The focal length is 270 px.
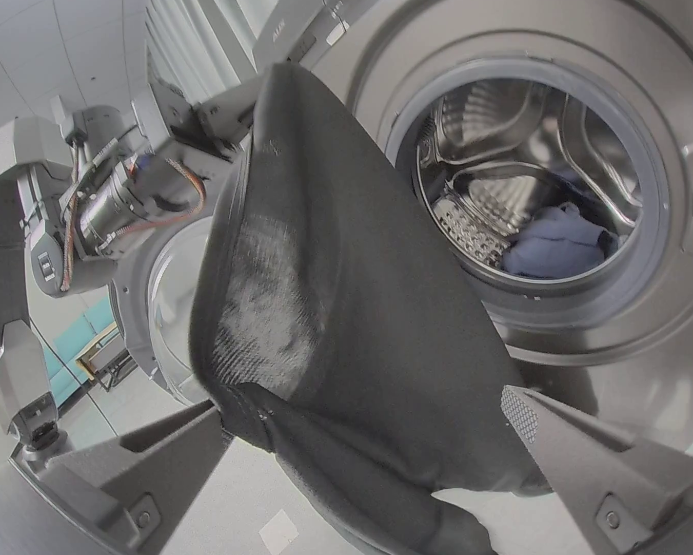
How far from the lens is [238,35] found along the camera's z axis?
91.8 centimetres

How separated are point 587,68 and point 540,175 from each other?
364 millimetres

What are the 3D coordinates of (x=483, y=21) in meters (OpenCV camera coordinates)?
(0.107, -0.206, 0.140)

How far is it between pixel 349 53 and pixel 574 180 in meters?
0.441

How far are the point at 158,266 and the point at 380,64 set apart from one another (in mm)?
386

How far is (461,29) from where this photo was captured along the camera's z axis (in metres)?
0.157

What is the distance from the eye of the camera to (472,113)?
0.443 meters

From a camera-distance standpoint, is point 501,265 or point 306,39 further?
point 501,265

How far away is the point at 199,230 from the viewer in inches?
13.45

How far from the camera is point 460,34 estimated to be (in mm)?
160

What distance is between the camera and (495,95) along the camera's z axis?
380 mm

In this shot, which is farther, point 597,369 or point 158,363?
point 158,363

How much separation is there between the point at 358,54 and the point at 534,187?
438mm

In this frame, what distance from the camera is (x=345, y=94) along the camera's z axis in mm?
283

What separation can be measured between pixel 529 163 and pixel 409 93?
336 mm

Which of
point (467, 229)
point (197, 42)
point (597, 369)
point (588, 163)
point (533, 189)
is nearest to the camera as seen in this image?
point (597, 369)

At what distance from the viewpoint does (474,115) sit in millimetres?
443

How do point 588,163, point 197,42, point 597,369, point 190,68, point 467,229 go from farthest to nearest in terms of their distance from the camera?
point 190,68 > point 197,42 > point 467,229 > point 588,163 > point 597,369

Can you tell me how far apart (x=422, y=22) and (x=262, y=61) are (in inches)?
11.06

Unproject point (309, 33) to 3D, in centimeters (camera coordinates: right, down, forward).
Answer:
(-5.3, -29.3, 24.7)

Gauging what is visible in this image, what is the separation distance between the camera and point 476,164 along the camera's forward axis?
510mm

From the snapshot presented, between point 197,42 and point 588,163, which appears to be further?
point 197,42

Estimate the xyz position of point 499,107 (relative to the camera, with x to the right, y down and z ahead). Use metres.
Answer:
(0.281, -0.315, 0.386)
